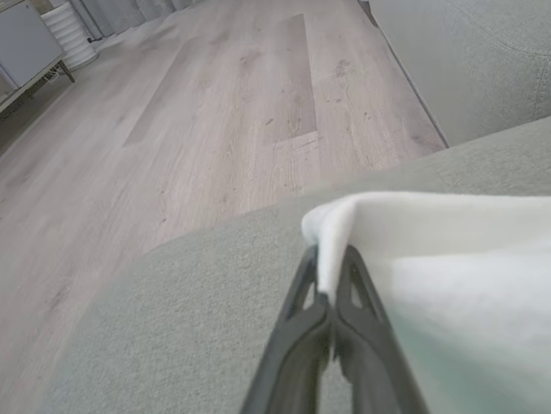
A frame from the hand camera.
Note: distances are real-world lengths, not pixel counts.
What's the length of the vector from the point at (x=159, y=0) to the point at (x=308, y=357)? No need to be exact. Don't use digits.
one hundred forty-four inches
Camera-to-point at (x=79, y=305) range? No need to be exact. Don't use digits.
thirty-five inches
Which has more distance from the camera: the point at (x=364, y=94) or the point at (x=82, y=37)?
the point at (x=82, y=37)
From this vantage point, how far off is the point at (x=238, y=167)? No need to be exact. Don't use digits.
forty-three inches
Tell me the distance from the viewpoint to the point at (x=216, y=280). No need to be exact. Don't use digits.
ten inches
From where this photo was taken, how far away is the point at (x=308, y=357)? No need to be exact. Don't use digits.
three inches
Need depth of the point at (x=159, y=0) from the camera. No need to be exact. Don't use digits.
one hundred twenty-seven inches
